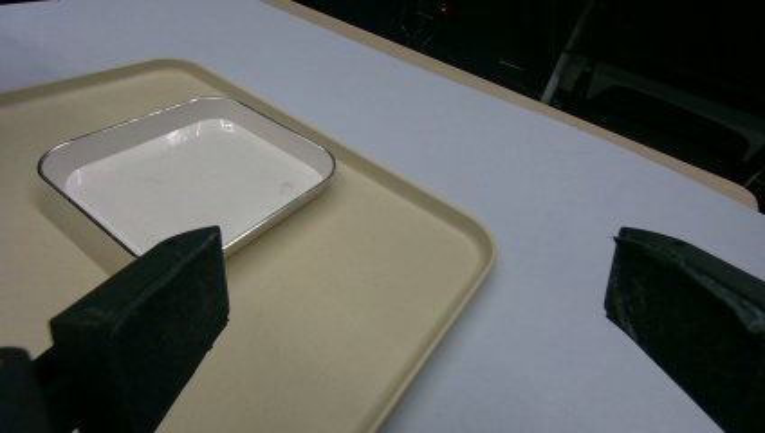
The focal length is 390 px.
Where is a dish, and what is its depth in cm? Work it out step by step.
Location: (181, 175)
Edges: (89, 217), (312, 143)
Span in the image = √((312 − 89)² + (217 − 143)²) = 235 px
True span ≈ 15.9 cm
Distance from the camera = focal length × true span ÷ span in the image = 390 × 15.9 ÷ 235 = 26.4 cm
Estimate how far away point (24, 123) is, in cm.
30.0
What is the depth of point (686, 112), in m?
1.13
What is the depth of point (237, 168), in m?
0.30
